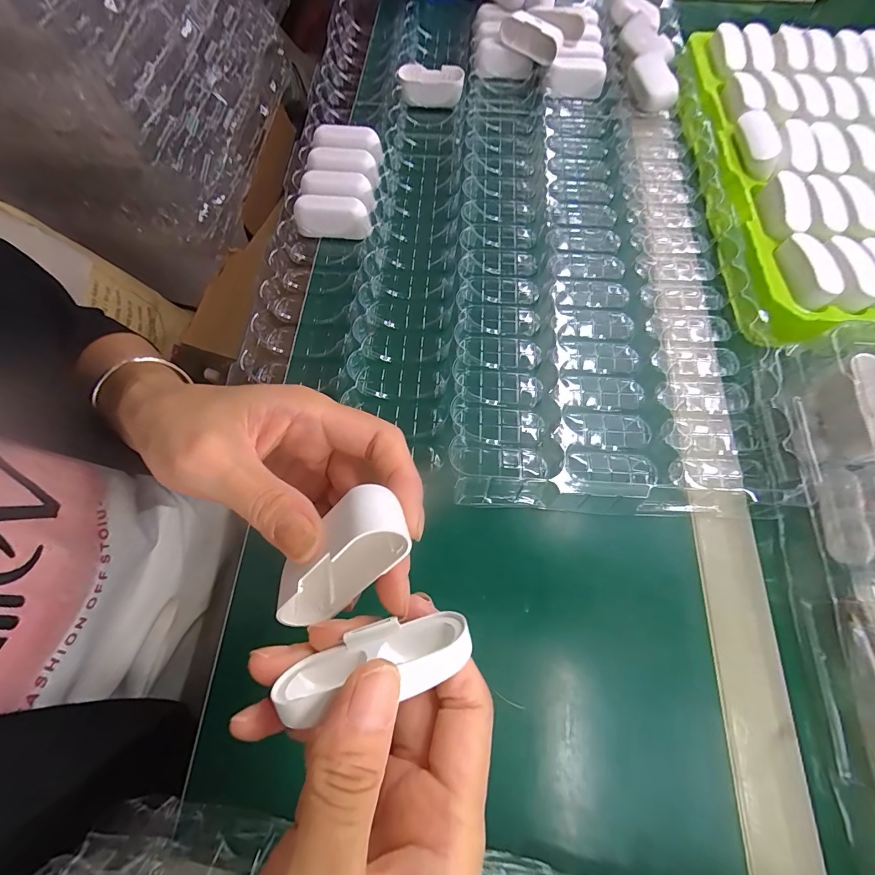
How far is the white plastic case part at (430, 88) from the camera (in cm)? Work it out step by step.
Edge pixels: (397, 79), (464, 83)
True size ~ 6.9 cm
Apparent size = sqrt((464 - 397)**2 + (83 - 79)**2) = 67 px
Focal length ~ 390 px
Depth = focal length * true size / apparent size = 390 * 6.9 / 67 = 40.2 cm
